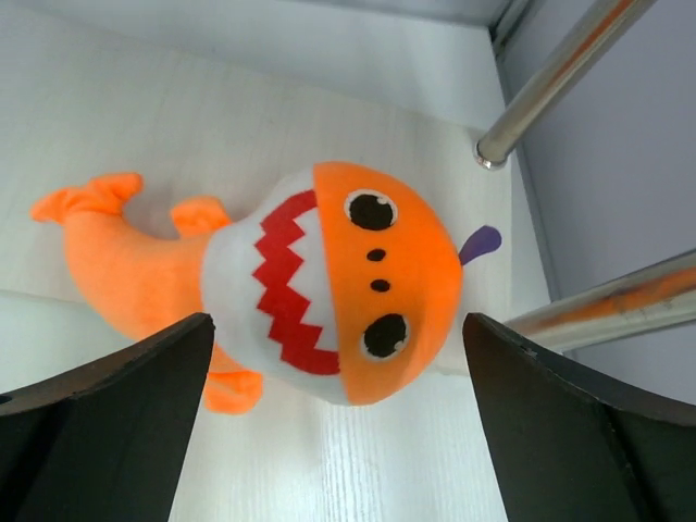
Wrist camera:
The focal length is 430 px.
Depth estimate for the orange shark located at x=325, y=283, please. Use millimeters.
166 mm.

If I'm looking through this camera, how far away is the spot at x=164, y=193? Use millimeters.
276 mm.

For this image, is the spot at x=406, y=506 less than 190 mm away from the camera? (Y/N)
N.

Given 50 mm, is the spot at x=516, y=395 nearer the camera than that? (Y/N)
N.

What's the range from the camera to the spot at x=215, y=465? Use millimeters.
285 mm.

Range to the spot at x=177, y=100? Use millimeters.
301 mm.

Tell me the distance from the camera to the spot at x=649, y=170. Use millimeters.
334 mm.

